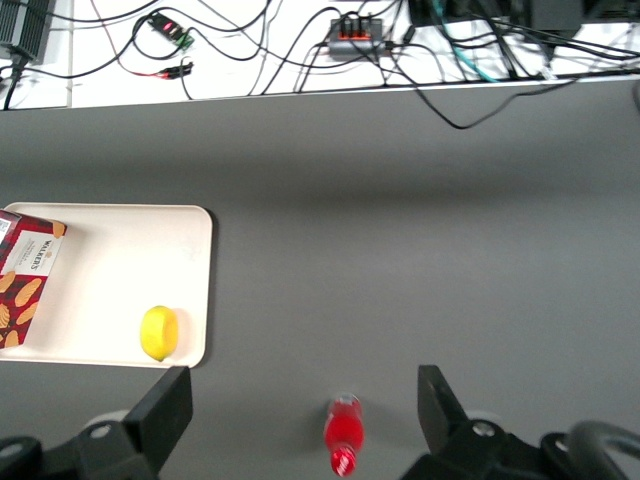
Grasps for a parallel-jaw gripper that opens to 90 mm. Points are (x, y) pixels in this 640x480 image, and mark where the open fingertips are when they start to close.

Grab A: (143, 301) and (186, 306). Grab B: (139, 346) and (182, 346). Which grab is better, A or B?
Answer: B

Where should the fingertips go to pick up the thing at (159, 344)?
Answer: [[136, 325], [187, 335]]

